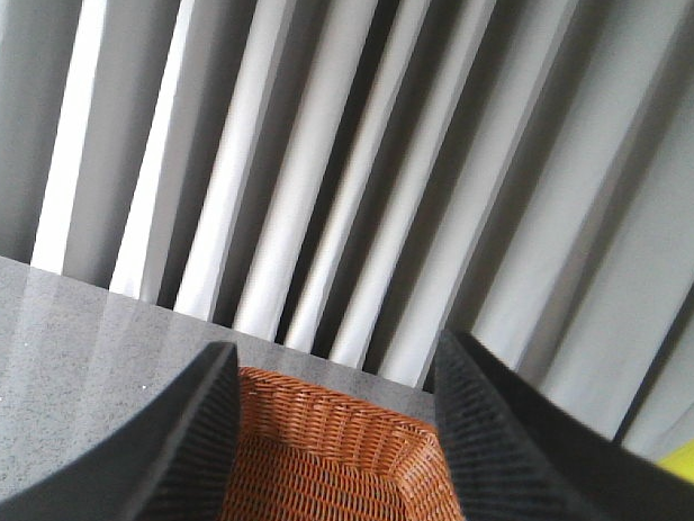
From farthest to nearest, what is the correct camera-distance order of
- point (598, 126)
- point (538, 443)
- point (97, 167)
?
point (97, 167), point (598, 126), point (538, 443)

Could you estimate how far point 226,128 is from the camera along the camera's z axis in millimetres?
715

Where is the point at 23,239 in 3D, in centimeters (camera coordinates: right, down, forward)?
(-46.6, -3.1, 80.1)

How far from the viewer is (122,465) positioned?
0.072 m

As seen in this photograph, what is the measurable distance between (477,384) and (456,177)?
2.112 ft

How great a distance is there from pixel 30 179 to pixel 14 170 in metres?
0.025

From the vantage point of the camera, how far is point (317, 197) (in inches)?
28.97

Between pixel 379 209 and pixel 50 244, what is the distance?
0.453m

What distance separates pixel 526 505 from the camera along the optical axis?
76 millimetres

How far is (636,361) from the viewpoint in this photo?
76.5cm

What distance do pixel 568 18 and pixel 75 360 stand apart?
0.676 m

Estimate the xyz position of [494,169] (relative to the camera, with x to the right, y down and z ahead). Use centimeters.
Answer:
(18.6, -11.5, 69.1)

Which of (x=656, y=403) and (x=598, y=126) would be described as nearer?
(x=598, y=126)

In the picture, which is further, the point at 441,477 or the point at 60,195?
the point at 60,195

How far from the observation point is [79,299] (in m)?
0.725

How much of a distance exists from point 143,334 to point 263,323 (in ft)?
0.533

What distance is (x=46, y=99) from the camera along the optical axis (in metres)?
0.742

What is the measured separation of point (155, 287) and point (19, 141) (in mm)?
265

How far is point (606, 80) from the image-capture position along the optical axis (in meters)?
0.658

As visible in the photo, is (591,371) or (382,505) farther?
(591,371)

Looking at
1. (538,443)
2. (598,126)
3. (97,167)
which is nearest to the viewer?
(538,443)

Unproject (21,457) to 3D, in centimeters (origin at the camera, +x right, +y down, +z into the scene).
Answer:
(-26.7, 16.1, 46.6)

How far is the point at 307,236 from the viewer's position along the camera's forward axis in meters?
0.753
